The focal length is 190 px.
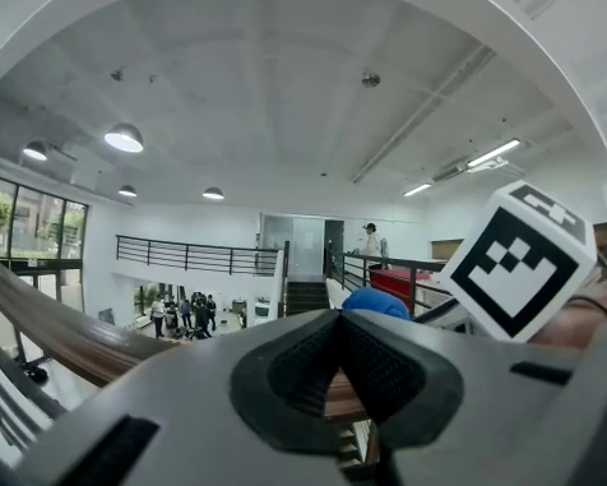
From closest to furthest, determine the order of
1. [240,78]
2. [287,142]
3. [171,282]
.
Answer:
1. [240,78]
2. [287,142]
3. [171,282]

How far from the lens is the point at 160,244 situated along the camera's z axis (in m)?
6.076

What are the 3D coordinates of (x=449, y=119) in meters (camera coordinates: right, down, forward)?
(2.588, -2.191, 2.386)

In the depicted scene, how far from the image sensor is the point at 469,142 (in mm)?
2808

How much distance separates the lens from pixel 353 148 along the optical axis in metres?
4.325

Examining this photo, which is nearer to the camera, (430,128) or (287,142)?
(430,128)

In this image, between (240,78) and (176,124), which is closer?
(240,78)

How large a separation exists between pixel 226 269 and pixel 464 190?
7.983 m

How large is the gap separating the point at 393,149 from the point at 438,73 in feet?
6.844

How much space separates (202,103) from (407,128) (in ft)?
13.227

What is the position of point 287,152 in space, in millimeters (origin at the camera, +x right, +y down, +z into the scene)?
(-492, -2450, 4911)

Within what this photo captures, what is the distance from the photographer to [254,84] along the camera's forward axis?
253.4cm

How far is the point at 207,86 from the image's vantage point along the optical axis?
251.4cm

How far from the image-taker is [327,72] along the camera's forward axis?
2148 mm

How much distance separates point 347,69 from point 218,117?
2838 mm

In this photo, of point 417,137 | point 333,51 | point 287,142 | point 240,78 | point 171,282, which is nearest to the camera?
point 333,51

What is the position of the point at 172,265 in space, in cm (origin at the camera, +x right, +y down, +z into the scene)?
(-435.5, 85.8, 603.9)

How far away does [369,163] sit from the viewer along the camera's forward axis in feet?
15.080

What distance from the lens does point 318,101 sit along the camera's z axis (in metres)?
2.822

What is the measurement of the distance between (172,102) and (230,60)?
163.6 cm

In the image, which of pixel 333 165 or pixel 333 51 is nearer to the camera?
pixel 333 51

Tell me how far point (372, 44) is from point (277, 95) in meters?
1.806

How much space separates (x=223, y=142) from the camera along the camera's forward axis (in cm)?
449.3
